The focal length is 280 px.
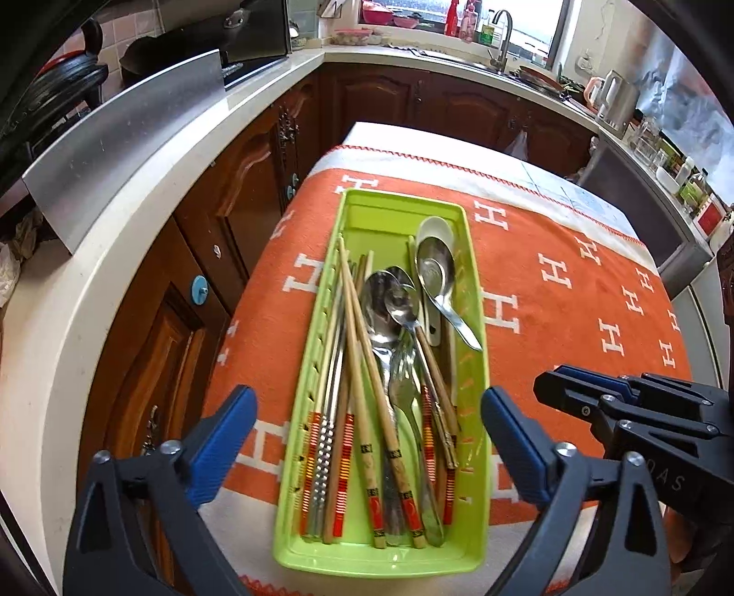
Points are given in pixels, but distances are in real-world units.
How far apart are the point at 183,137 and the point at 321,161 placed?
20.7 cm

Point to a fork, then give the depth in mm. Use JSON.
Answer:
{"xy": [406, 390], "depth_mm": 191}

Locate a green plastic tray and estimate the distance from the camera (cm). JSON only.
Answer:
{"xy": [472, 540], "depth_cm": 12.0}

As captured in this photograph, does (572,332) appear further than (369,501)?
Yes

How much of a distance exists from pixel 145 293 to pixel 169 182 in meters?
0.107

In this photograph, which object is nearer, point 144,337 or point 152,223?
point 152,223

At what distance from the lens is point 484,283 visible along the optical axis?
10.39 inches

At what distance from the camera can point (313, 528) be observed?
0.465ft

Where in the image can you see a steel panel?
[123,142]

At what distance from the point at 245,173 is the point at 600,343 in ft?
1.840

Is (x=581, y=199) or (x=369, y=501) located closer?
(x=369, y=501)

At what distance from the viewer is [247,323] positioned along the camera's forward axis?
230 mm

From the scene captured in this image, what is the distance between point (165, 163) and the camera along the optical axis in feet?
0.639

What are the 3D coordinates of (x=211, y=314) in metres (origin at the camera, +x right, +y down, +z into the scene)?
(-0.213, 0.006, 0.350)

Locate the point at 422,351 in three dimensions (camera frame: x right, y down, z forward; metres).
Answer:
(0.042, 0.030, 0.202)

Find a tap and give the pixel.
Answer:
(503, 56)

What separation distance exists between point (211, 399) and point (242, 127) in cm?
34.7

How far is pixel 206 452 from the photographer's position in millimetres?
69

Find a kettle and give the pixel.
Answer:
(615, 96)

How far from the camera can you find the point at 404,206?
26.1cm

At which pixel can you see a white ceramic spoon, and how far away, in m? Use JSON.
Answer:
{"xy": [436, 229], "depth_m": 0.252}

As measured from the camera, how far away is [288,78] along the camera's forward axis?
40.8 cm

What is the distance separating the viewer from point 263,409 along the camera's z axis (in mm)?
187
